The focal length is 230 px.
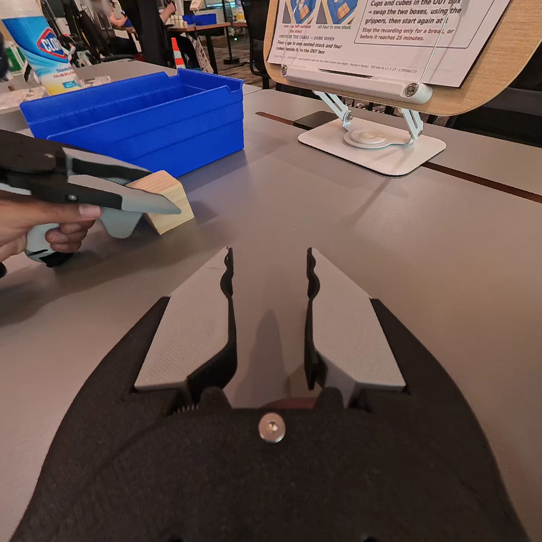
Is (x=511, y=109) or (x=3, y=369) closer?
(x=3, y=369)

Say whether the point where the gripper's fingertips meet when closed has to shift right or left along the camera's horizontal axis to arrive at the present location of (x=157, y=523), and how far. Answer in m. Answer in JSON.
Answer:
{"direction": "left", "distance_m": 0.018}

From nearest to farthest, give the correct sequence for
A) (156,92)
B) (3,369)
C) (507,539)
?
(507,539) → (3,369) → (156,92)

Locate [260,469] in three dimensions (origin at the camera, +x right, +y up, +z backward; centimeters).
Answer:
(-0.2, -3.8, -4.4)

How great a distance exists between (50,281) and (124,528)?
0.30 metres

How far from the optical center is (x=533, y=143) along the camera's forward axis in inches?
38.23

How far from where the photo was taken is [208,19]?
11.079 feet

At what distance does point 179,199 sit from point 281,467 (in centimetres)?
29.0

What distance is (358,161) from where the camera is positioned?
0.37 m

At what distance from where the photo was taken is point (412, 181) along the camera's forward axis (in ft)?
1.09

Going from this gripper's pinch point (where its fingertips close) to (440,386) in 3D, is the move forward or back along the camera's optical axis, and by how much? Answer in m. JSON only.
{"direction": "back", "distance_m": 0.091}

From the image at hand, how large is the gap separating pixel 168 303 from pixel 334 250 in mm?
202

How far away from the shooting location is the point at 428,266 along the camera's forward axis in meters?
0.23

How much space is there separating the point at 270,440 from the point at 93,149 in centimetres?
36.7

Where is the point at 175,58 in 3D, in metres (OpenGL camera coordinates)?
(-1.135, 2.523, -2.700)

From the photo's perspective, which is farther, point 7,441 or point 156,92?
point 156,92

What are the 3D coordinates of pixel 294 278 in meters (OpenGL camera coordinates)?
(0.024, -0.007, -0.233)

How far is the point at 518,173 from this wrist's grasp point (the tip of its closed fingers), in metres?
0.42

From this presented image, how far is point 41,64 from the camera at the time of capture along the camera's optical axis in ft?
1.75

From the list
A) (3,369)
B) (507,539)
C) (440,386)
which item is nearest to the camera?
(507,539)

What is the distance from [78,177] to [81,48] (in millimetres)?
1949

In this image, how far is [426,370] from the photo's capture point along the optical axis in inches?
2.60

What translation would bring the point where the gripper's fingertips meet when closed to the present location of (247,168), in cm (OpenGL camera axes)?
(-4.0, 16.2, -23.7)

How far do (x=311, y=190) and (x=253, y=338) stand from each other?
23.8 cm

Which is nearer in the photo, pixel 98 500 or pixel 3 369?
pixel 98 500

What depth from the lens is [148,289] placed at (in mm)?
234

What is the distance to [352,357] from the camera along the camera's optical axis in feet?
0.23
